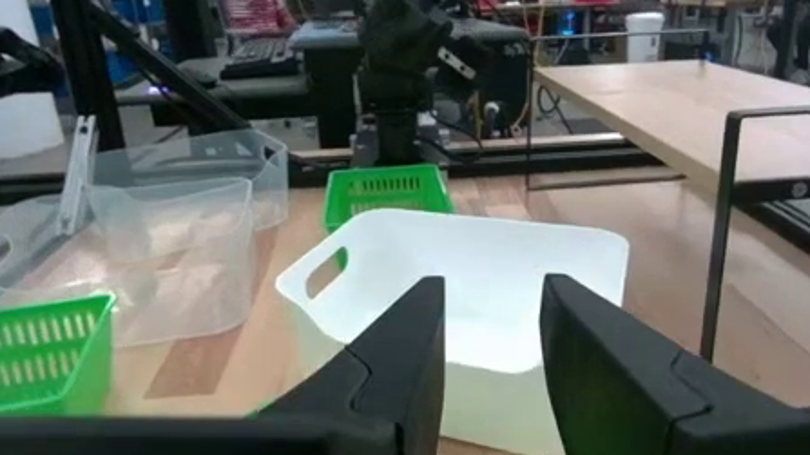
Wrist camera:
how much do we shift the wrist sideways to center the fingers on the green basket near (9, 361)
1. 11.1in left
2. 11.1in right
1
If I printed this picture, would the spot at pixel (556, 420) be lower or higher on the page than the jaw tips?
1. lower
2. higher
1
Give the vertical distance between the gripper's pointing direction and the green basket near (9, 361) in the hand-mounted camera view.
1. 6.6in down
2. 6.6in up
1
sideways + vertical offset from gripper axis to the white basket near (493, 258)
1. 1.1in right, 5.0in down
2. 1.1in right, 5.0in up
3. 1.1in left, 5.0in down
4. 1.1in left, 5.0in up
1
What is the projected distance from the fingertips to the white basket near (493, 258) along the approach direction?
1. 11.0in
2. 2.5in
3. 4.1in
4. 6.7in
1
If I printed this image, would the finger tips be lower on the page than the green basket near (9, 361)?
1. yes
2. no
2
